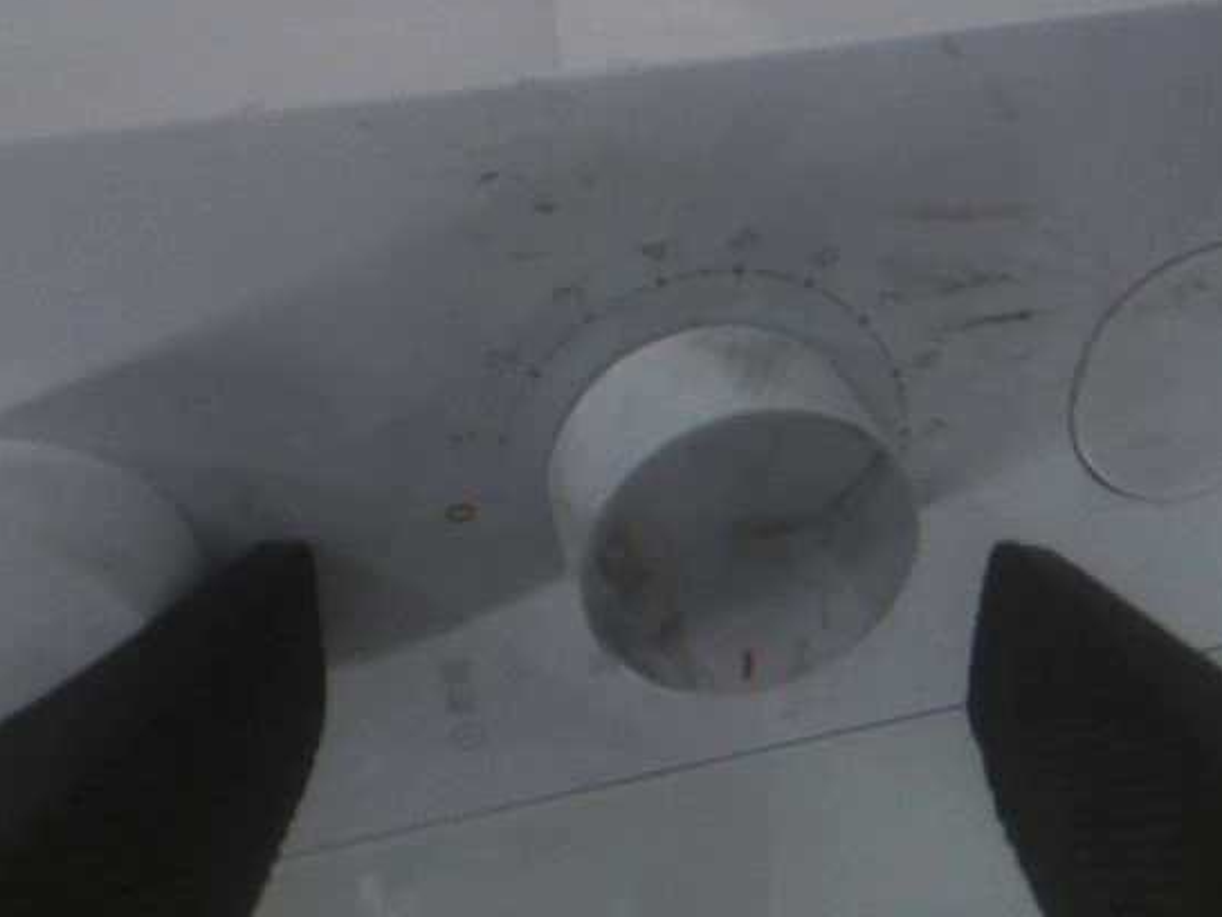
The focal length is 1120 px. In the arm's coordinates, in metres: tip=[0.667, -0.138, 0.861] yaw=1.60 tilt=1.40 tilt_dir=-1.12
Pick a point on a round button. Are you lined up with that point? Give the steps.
Round button: at (1205, 367)
Spot straight below the gripper: (673, 620)
Offset right in the image ≈ -0.019 m (measured in the arm's xy plane; from this camera angle, the point appears right of the landing spot)
Offset up in the image ≈ 0.008 m
Image right, in the arm's axes = (cos(yaw), sin(yaw)) = (cos(1.60), sin(1.60)) = (-0.029, 1.000)
Image up, in the arm's axes = (-sin(yaw), cos(yaw)) = (-1.000, -0.029)
Move = offset right * image right + offset up * image up = -0.019 * (-0.029, 1.000) + 0.008 * (-1.000, -0.029) = (-0.007, -0.019) m
Target = tip + move = (0.667, -0.138) + (-0.007, -0.019) = (0.660, -0.157) m
Distance to move = sqrt((-0.007)^2 + (-0.019)^2) = 0.02025 m
Lined up (within 0.02 m)? 0.02025 >= 0.02, so no
